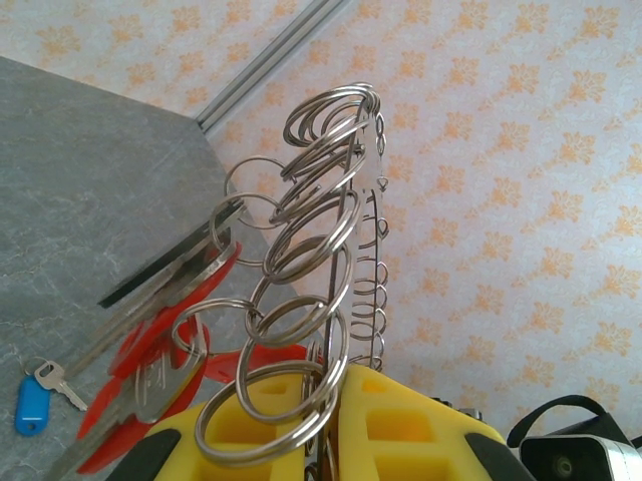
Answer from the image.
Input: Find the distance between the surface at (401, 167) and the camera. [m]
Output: about 0.733 m
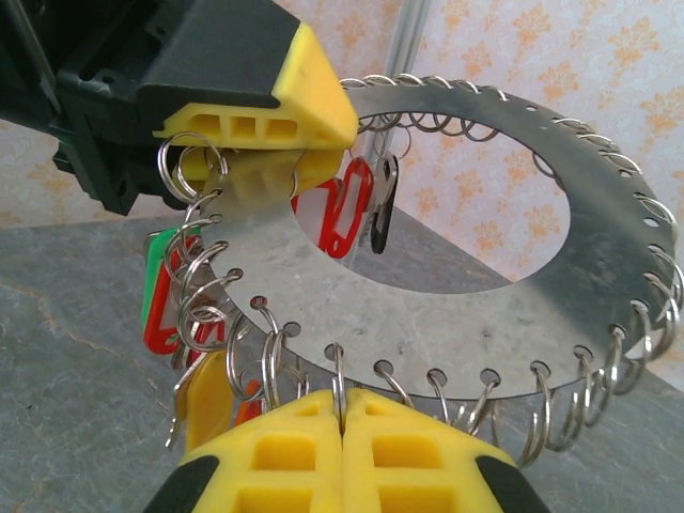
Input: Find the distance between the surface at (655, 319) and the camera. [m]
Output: about 0.102 m
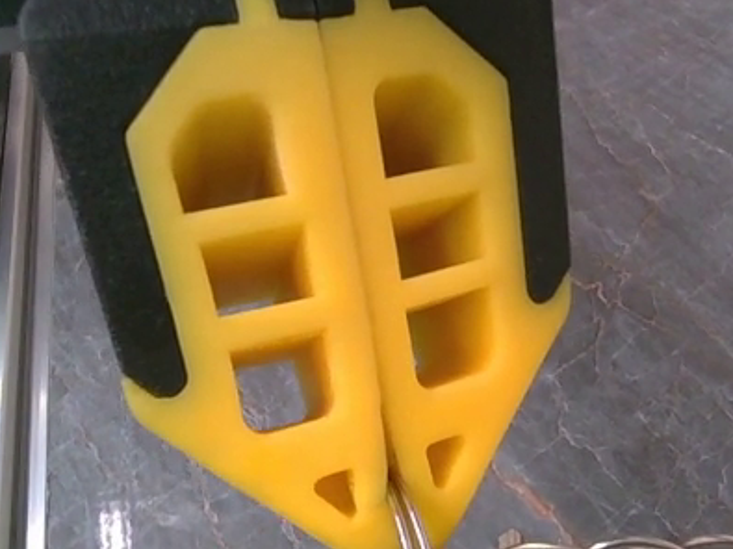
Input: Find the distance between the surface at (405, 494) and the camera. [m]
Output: about 0.084 m
